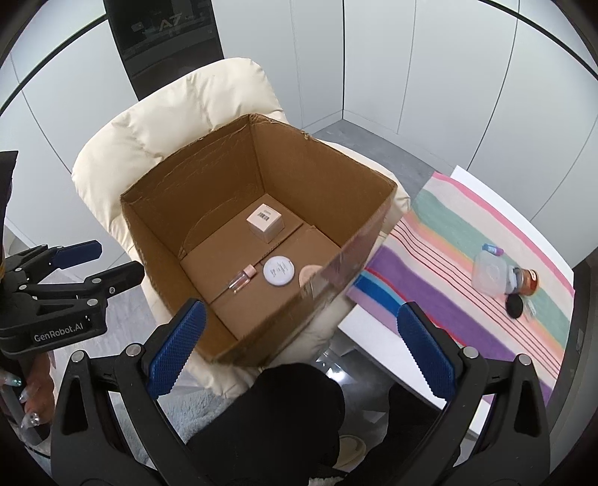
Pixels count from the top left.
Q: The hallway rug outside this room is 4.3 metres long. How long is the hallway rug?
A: The hallway rug is 4.3 metres long.
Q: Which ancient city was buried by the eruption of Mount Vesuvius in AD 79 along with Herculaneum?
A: Pompeii was buried along with Herculaneum by that eruption.
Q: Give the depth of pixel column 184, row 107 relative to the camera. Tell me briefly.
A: 0.405 m.
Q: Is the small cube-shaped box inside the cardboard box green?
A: No, the small cube-shaped box is white.
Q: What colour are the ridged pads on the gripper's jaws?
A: The ridged pads are blue.
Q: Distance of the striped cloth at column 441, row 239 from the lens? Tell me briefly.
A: About 0.398 m from the camera.
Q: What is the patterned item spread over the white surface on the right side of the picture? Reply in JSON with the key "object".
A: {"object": "striped cloth"}
